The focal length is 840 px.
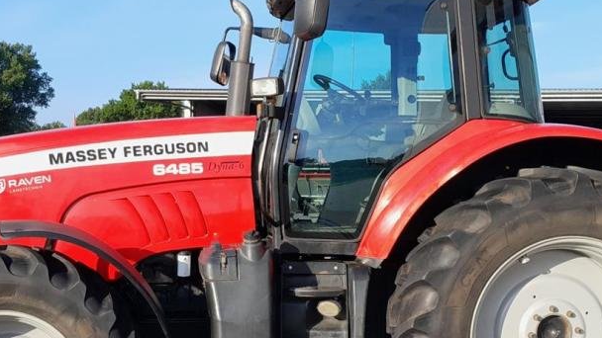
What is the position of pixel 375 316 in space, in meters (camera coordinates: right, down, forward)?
(0.37, 0.73, 4.16)

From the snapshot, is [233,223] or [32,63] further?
[32,63]

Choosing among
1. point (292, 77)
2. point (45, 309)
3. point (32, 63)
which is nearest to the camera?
point (45, 309)

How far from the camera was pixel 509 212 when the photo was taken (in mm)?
3826

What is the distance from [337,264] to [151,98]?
50.7ft

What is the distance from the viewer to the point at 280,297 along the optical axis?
157 inches

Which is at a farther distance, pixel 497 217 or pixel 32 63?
pixel 32 63

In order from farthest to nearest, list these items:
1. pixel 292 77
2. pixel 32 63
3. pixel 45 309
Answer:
pixel 32 63
pixel 292 77
pixel 45 309

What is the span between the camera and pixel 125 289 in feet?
13.3

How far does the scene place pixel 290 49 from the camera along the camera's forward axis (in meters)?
4.32

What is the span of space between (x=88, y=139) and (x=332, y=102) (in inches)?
48.5

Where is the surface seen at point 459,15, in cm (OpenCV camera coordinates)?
(80, -77, 429)

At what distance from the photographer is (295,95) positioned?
4.22m

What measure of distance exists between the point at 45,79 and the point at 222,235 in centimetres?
6228

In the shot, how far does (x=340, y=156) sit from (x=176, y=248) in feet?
3.09

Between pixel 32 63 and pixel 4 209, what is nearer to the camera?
pixel 4 209

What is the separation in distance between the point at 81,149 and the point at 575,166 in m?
2.50

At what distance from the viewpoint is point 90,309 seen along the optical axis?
3.60 meters

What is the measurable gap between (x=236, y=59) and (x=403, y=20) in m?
0.98

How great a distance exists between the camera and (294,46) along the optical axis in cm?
428

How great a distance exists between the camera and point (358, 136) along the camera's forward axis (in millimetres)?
4229

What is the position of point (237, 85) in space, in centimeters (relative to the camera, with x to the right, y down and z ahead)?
(-35, -46, 469)

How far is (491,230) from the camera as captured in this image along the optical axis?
381 centimetres
